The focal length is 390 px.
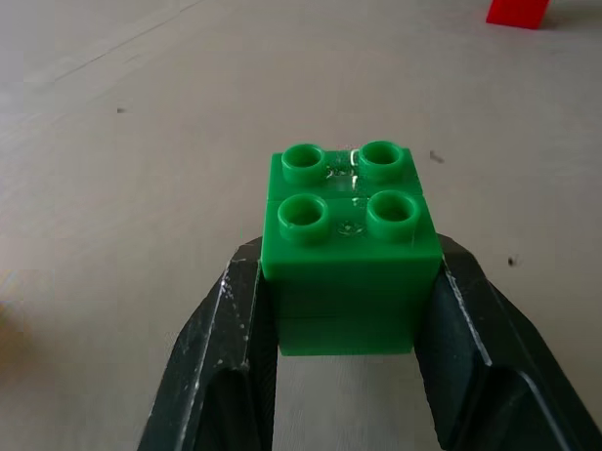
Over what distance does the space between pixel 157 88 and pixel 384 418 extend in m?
0.196

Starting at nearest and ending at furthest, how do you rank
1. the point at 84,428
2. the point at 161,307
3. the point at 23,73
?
the point at 84,428 < the point at 161,307 < the point at 23,73

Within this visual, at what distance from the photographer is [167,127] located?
18.0 centimetres

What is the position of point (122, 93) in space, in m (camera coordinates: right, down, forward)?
(-0.096, -0.071, 0.206)

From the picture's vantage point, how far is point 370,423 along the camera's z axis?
8.0 centimetres

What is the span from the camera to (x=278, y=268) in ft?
0.233

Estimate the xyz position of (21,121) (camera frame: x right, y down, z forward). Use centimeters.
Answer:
(-13.9, -5.2, 19.0)

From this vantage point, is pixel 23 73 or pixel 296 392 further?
pixel 23 73

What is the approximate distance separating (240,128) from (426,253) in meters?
0.127

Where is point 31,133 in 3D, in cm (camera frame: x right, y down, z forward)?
(-12.8, -4.4, 18.3)

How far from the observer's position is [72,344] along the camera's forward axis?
10.7 centimetres

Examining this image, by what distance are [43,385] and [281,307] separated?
7.1 cm

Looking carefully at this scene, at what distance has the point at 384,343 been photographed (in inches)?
3.36

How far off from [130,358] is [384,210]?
0.078 meters

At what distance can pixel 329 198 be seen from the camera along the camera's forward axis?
80 millimetres

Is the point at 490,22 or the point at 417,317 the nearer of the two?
the point at 417,317

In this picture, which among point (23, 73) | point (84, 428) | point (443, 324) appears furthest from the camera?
point (23, 73)

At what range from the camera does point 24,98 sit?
20.6cm

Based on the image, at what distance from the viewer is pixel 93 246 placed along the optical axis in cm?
13.2

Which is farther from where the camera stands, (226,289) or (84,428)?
(84,428)

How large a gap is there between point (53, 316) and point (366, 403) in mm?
94

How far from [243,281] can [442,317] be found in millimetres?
37

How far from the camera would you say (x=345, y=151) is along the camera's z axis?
91 mm
